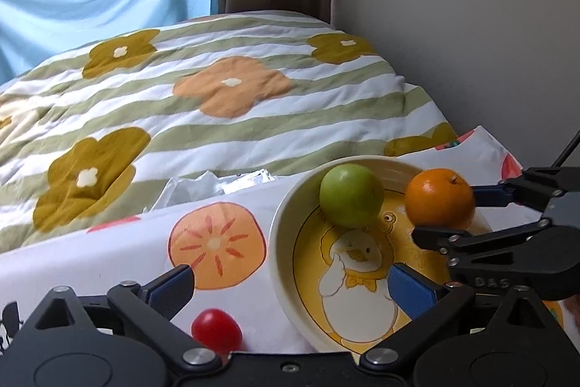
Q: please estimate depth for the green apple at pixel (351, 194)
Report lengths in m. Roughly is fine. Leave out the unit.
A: 0.24
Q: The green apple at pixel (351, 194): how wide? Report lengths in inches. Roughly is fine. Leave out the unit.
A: 2
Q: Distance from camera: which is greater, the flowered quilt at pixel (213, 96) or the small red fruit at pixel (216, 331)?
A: flowered quilt
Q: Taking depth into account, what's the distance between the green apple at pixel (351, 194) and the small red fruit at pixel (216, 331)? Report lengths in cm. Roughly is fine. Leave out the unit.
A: 14
